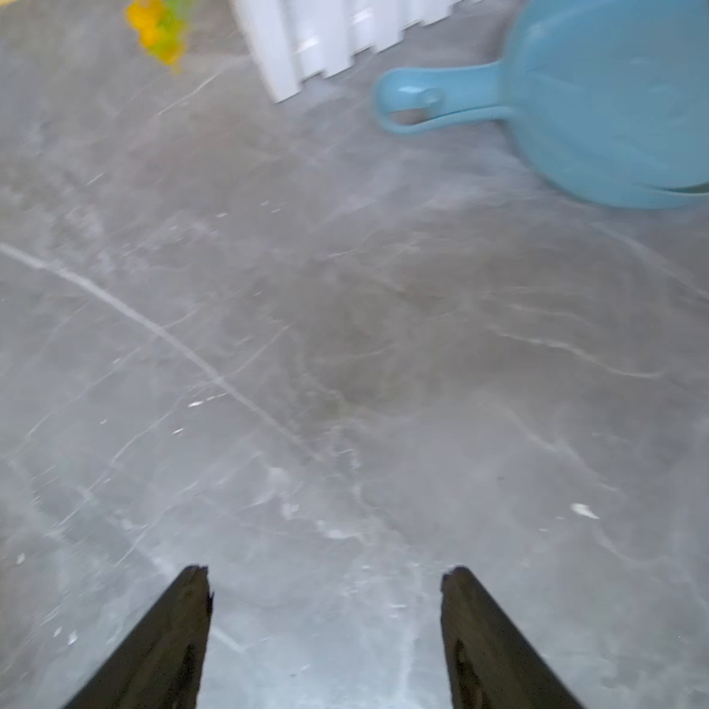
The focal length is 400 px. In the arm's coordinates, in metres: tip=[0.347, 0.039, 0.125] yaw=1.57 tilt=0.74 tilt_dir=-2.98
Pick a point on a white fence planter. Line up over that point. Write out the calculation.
White fence planter: pixel (308, 38)
Where the gripper would land: (352, 529)
Offset right in the picture ≈ -0.020 m
Offset up in the picture ≈ 0.263 m
Picture right, in the arm's axes = (cos(yaw), sin(yaw)) = (cos(1.57), sin(1.57)) = (0.001, 1.000)
Picture up, in the arm's axes = (-sin(yaw), cos(yaw)) = (-1.000, 0.001)
Move = offset right * picture right + offset up * picture up = -0.020 * (0.001, 1.000) + 0.263 * (-1.000, 0.001) = (-0.263, -0.020) m
Target = tip + move = (0.347, 0.039) + (-0.263, -0.020) = (0.084, 0.019) m
Length of the move = sqrt((-0.263)^2 + (-0.020)^2) = 0.264 m
Lined up already (within 0.02 m)? 0.264 >= 0.02, so no
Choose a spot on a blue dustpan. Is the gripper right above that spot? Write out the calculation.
Blue dustpan: pixel (613, 90)
Where the gripper would land: (352, 529)
Offset right in the picture ≈ 0.155 m
Offset up in the picture ≈ 0.227 m
Picture right, in the arm's axes = (cos(yaw), sin(yaw)) = (cos(1.57), sin(1.57)) = (0.001, 1.000)
Picture up, in the arm's axes = (-sin(yaw), cos(yaw)) = (-1.000, 0.001)
Move = offset right * picture right + offset up * picture up = 0.155 * (0.001, 1.000) + 0.227 * (-1.000, 0.001) = (-0.227, 0.155) m
Target = tip + move = (0.347, 0.039) + (-0.227, 0.155) = (0.120, 0.194) m
Length of the move = sqrt((-0.227)^2 + 0.155^2) = 0.275 m
Lined up (within 0.02 m)? 0.275 >= 0.02, so no
